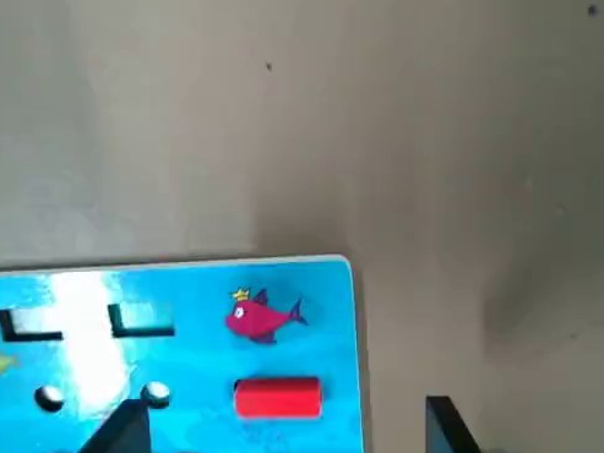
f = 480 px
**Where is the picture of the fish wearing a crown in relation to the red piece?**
The crowned fish is just above the red piece on the blue board.

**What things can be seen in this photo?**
A blue board with a fish picture, a red cylinder-shaped piece, dark gripper fingers and a plain greyish-brown surface.

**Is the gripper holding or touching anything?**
No, the gripper's jaws look open and empty.

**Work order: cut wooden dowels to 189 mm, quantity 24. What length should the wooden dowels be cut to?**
189 mm

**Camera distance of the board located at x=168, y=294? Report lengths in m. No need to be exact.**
I'd estimate 0.18 meters.

